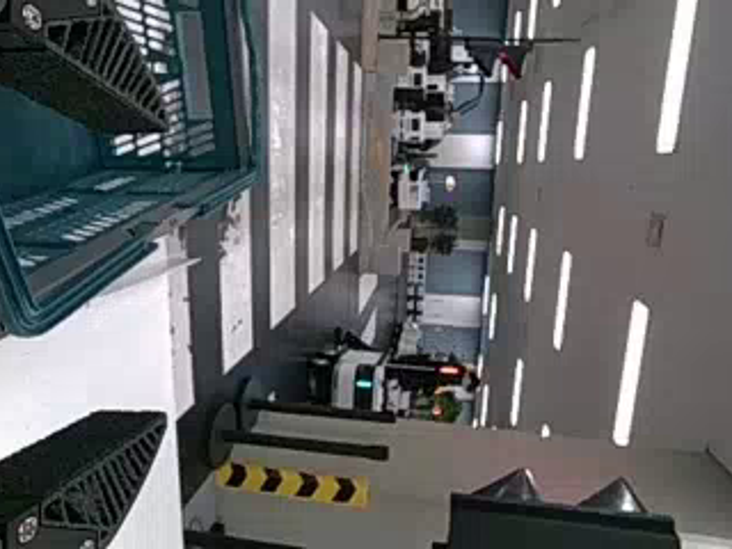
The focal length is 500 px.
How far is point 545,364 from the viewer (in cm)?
683.8

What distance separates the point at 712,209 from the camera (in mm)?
3027

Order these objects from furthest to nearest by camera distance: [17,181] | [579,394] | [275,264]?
[579,394]
[275,264]
[17,181]

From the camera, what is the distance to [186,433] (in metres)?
2.219

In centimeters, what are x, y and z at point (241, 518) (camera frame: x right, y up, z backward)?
(-65.1, -127.3, -256.4)

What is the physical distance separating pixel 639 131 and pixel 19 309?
192.02 inches

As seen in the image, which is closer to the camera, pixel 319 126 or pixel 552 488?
pixel 552 488

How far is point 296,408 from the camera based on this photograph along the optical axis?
112.39 inches

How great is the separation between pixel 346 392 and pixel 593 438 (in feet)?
8.100

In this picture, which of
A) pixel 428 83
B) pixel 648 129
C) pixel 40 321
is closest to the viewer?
pixel 40 321

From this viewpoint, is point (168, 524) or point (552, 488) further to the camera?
point (552, 488)

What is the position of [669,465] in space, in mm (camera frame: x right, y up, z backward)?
(1657, -1048, -2742)

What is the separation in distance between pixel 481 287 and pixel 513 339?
3.053 m

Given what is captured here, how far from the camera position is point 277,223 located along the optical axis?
3295 millimetres

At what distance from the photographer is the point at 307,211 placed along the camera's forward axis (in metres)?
4.002

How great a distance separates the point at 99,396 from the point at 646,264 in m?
4.212

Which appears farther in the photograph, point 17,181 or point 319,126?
point 319,126

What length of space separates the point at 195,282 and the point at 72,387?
1.827 meters

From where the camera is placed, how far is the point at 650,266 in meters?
3.815

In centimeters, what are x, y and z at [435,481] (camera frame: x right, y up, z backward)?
(35.5, -105.9, -254.1)

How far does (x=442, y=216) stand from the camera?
40.125ft

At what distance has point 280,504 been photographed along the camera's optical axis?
99.36 inches

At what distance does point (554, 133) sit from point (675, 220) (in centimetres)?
427.4
